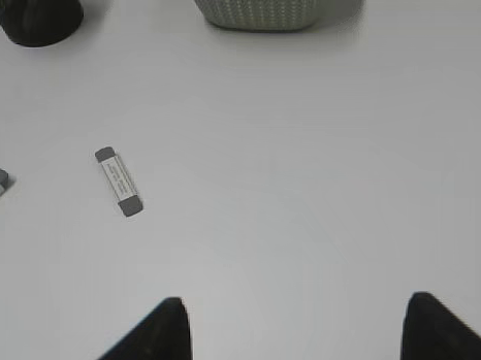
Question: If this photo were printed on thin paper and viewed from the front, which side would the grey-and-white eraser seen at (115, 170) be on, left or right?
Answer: left

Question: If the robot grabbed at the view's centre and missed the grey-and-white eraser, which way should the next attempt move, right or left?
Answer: left

